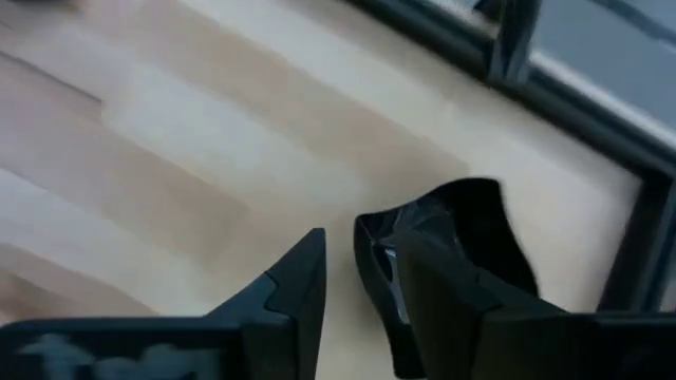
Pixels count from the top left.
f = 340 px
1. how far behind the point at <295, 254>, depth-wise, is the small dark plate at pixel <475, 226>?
9.7 centimeters
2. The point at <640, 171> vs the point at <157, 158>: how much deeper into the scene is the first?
3.5 centimeters
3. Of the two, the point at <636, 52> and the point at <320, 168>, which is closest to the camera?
the point at <320, 168>
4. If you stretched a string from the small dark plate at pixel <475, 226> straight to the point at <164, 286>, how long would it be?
17.0 centimeters
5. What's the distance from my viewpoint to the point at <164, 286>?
18.6 centimeters
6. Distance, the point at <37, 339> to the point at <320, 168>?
17.4 centimeters
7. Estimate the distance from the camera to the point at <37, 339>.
3.5 centimeters
